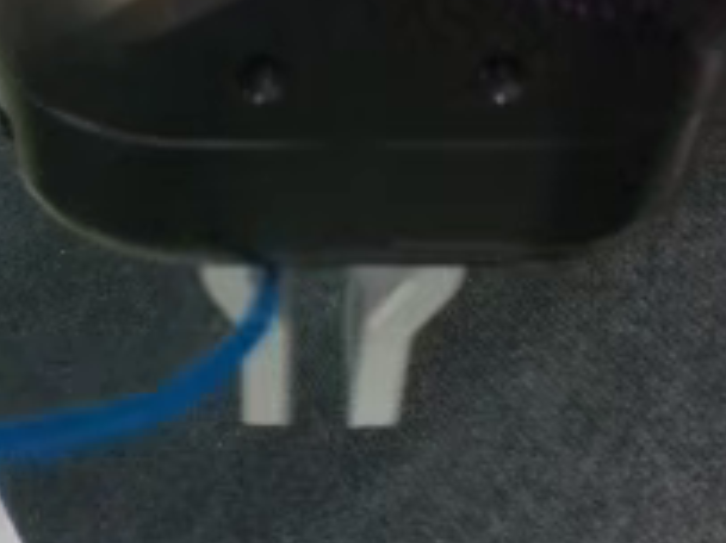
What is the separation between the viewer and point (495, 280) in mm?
560

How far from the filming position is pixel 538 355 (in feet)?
1.753

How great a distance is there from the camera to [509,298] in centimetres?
55.4

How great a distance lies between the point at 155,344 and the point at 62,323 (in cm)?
7.1

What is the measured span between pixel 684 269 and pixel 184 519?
0.274 meters

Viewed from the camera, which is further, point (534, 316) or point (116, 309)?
point (116, 309)

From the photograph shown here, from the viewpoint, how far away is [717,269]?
52.7cm

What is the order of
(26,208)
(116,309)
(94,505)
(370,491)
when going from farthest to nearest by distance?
(26,208)
(116,309)
(94,505)
(370,491)

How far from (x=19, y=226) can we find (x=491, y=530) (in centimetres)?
39.2

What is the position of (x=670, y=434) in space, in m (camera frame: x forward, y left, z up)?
(0.503, -0.137, -0.073)

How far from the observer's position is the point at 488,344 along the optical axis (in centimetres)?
54.5

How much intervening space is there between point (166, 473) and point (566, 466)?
0.208 meters

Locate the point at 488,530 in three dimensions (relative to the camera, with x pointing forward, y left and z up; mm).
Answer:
(502, -57, -119)

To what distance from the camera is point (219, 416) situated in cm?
58.2

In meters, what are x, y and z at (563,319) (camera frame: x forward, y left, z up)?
(0.539, -0.096, -0.024)

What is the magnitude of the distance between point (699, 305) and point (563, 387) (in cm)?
7.1

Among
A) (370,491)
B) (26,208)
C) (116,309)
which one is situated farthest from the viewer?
(26,208)

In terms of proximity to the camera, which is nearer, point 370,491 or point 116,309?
point 370,491

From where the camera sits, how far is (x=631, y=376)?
51.8cm

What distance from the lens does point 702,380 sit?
1.669ft

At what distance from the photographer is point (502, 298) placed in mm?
555

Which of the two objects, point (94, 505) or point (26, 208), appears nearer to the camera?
point (94, 505)

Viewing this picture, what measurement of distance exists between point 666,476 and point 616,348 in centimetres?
6.5
